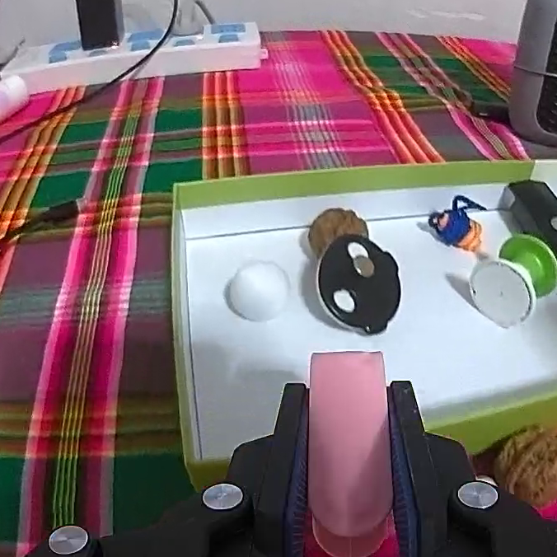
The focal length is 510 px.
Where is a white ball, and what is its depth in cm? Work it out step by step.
Pixel: (261, 286)
Edge pixels: (236, 314), (281, 269)
Span in pixels = sqrt((281 - 236)^2 + (314 - 269)^2) = 64 px
Actual span ≈ 2.7 cm
Distance = focal length * actual span / span in pixels = 510 * 2.7 / 64 = 21.5 cm
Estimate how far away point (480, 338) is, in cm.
22.3
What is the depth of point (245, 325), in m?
0.22
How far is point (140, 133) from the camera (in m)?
0.33
